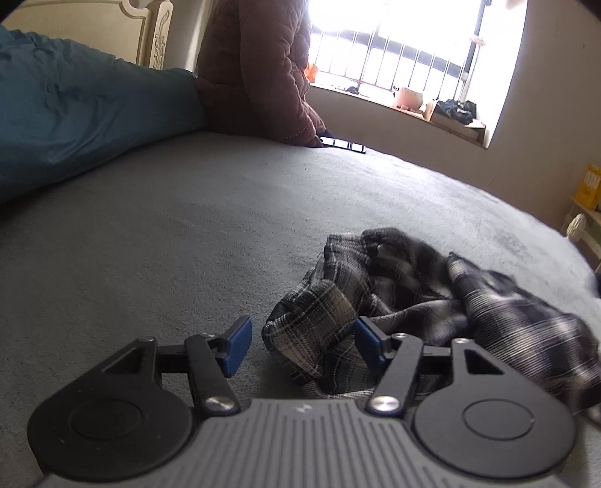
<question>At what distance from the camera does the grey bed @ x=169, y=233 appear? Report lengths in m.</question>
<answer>0.283 m.</answer>
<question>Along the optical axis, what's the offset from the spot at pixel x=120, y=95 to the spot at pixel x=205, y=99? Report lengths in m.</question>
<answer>0.271 m.</answer>
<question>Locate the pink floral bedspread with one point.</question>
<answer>Not in frame.</answer>
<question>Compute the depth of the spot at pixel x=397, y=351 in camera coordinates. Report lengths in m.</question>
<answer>0.085 m.</answer>
